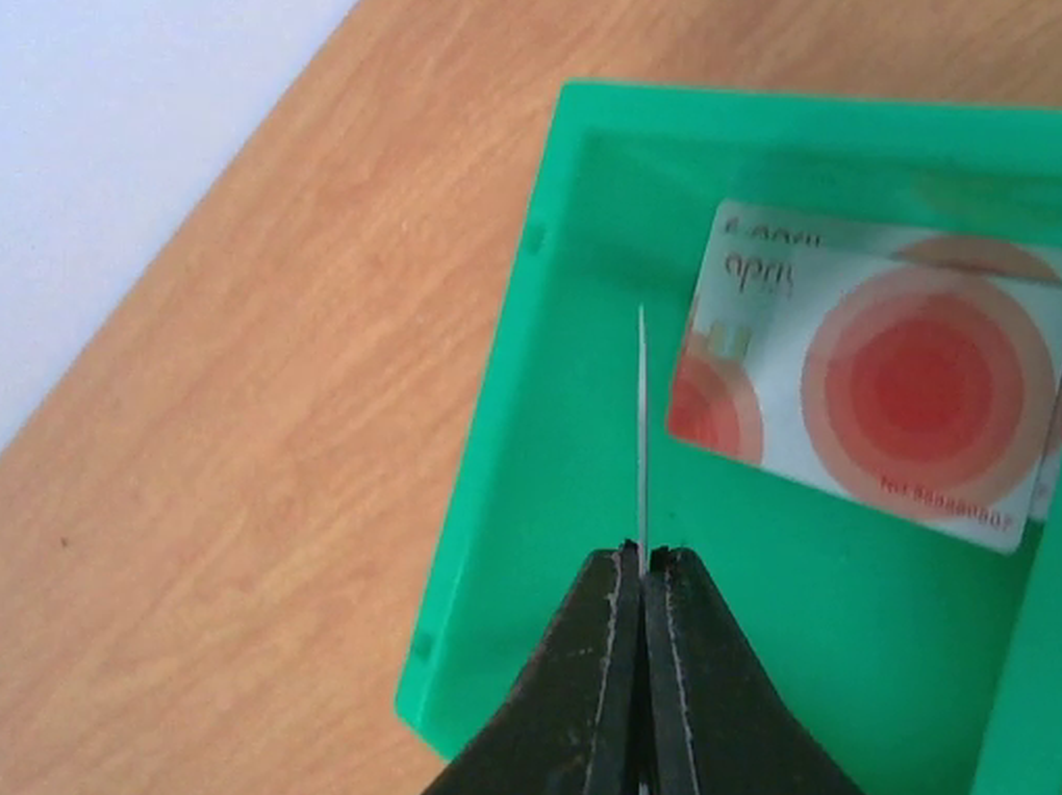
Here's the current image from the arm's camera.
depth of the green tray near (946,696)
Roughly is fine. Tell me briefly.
180 mm, roughly.
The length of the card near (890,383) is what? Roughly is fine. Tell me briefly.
Maybe 84 mm.
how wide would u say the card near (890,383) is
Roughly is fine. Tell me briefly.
53 mm or so.
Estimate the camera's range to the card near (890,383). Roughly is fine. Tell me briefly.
Around 179 mm.
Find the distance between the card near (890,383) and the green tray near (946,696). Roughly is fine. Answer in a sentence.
It comes to 71 mm.
